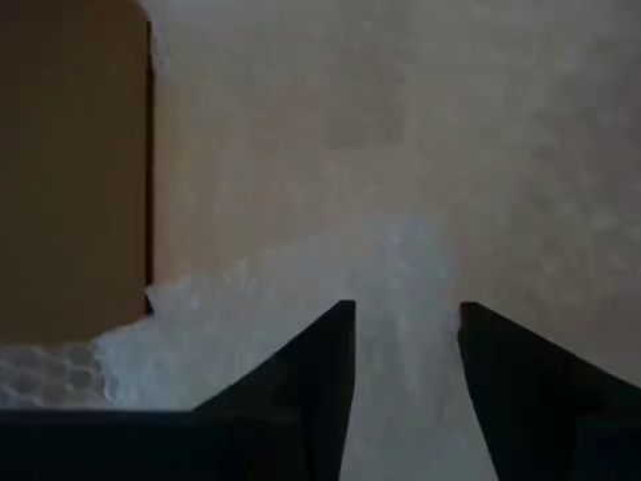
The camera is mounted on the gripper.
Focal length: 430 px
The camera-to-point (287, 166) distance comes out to 0.212 m.
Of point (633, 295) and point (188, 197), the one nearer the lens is point (633, 295).
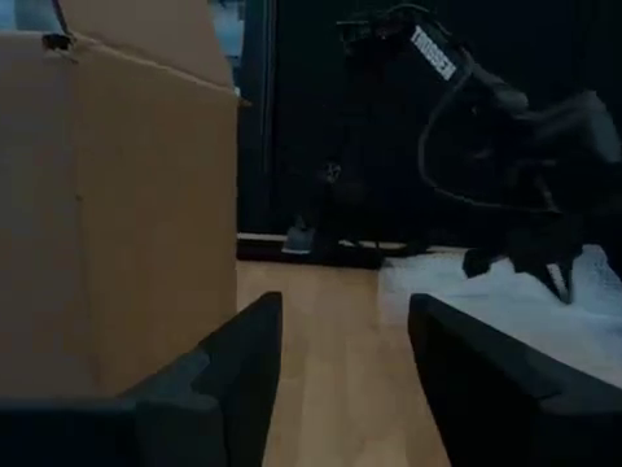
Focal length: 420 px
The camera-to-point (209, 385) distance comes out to 0.060 m.
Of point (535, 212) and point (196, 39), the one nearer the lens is point (196, 39).
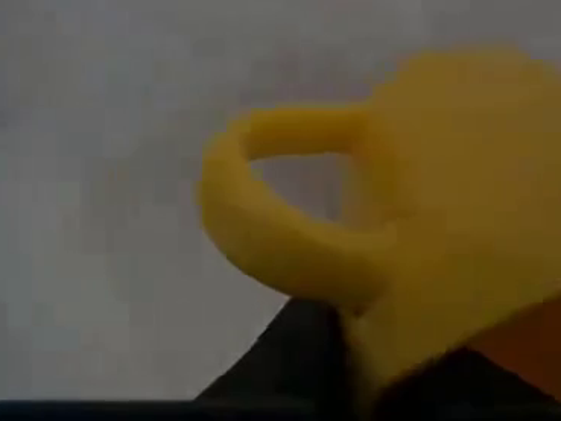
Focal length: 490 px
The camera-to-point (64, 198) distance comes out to 0.169 m.
